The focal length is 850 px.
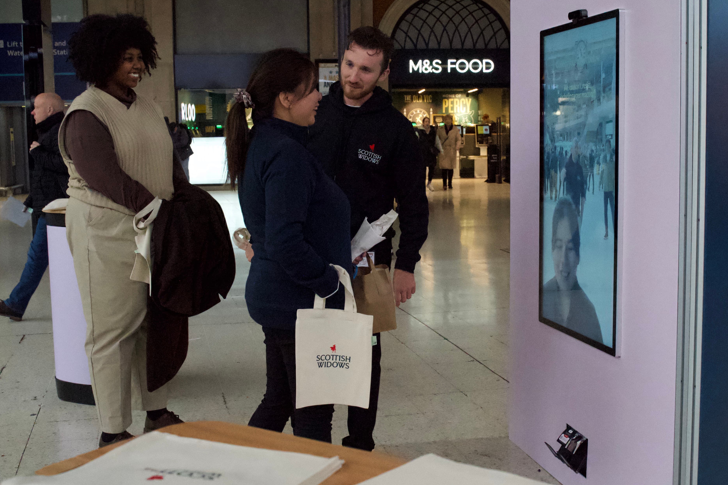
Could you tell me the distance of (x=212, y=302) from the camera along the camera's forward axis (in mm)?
3277

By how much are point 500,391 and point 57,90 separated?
60.1 feet

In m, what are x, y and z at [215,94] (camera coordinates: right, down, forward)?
(-3.56, -3.56, 20.74)

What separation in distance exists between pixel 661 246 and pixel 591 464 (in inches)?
32.6

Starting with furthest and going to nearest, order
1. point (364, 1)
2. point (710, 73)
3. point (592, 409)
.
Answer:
point (364, 1) > point (592, 409) > point (710, 73)

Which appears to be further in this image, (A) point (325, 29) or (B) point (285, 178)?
(A) point (325, 29)

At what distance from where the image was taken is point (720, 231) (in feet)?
7.60

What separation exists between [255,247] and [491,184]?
67.7 feet

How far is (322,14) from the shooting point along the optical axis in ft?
65.0

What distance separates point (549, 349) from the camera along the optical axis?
3.02 m

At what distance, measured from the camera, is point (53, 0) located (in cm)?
2000

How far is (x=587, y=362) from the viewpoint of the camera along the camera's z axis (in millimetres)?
2764

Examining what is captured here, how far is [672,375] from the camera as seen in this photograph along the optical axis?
2.32 m

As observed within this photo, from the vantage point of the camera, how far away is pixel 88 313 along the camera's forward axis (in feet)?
10.6

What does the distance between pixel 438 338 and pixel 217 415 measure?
188cm

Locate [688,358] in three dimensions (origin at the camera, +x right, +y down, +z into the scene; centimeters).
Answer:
(89, 32, 230)

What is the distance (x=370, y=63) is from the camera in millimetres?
2815

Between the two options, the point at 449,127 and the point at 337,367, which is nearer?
the point at 337,367

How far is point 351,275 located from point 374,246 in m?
0.27

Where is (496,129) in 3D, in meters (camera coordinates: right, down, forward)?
(4.16, -3.56, 26.65)

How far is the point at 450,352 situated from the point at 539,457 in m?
1.86

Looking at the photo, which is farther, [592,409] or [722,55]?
[592,409]

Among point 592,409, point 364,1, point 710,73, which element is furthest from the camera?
point 364,1
